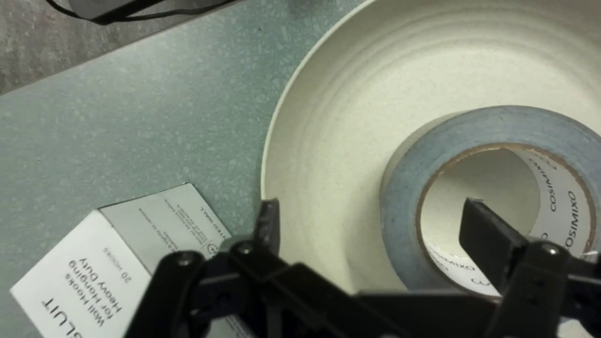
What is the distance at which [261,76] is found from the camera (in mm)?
246

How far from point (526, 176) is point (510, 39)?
85 millimetres

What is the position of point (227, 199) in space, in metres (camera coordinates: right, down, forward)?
(-0.057, 0.022, 0.265)

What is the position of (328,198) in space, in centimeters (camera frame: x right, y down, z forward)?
(1.9, 2.0, 24.3)

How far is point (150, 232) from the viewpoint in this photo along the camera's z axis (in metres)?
0.201

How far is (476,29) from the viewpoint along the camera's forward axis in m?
0.213

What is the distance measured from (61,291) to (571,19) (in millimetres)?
327

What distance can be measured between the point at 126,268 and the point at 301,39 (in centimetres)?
17.9

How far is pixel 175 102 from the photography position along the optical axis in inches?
10.34

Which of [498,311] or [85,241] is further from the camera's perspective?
[85,241]

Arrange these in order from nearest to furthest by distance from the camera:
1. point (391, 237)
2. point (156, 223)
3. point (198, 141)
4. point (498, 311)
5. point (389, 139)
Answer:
1. point (498, 311)
2. point (391, 237)
3. point (156, 223)
4. point (389, 139)
5. point (198, 141)

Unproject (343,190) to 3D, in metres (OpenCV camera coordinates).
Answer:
(0.029, 0.014, 0.242)

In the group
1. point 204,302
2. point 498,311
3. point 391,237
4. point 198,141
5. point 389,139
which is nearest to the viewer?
point 498,311

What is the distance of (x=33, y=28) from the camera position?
1202 mm

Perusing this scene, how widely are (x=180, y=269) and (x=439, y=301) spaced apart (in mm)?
74

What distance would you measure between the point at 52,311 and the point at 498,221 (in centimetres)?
23.5

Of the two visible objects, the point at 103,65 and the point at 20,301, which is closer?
the point at 20,301

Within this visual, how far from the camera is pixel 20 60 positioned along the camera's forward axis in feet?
4.022

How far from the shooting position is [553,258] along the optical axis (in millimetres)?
109

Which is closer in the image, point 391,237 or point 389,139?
point 391,237

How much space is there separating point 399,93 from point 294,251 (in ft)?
0.415

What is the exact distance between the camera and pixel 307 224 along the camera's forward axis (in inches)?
9.47

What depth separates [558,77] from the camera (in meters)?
0.209
